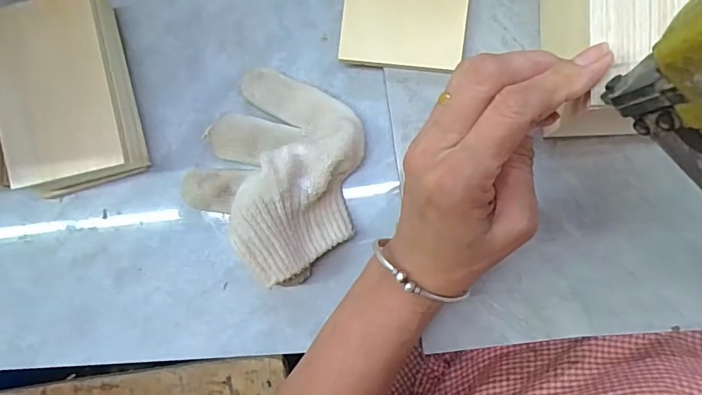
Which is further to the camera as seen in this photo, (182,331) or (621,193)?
(182,331)

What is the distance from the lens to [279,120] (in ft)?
0.995

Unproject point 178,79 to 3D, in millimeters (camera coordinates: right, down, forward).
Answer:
(-113, -77, 322)

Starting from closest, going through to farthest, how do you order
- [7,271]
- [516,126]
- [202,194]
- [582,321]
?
1. [516,126]
2. [582,321]
3. [202,194]
4. [7,271]

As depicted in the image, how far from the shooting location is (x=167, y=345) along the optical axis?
317 mm

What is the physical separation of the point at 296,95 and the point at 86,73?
0.404 ft

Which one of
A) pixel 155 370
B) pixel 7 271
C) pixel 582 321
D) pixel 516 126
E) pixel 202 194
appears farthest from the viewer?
pixel 155 370

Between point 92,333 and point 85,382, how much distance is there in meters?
0.339

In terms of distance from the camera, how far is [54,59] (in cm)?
29.4

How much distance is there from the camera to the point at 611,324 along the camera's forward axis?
10.54 inches

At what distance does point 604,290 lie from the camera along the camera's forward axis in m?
0.268

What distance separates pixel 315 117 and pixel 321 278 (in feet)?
0.339

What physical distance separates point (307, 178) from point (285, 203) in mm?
19

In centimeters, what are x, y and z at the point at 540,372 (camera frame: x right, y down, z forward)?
(12.6, 11.6, 29.7)

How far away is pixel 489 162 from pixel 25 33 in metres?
0.287

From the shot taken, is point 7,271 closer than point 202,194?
No

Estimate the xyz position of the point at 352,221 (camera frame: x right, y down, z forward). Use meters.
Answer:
(0.002, 0.016, 0.301)

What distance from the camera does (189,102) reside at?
1.048 feet

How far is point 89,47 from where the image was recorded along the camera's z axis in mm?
288

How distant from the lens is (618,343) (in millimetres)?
299

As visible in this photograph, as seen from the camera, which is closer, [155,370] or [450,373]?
[450,373]

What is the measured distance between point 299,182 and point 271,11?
12.0cm

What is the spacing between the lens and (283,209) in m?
0.276
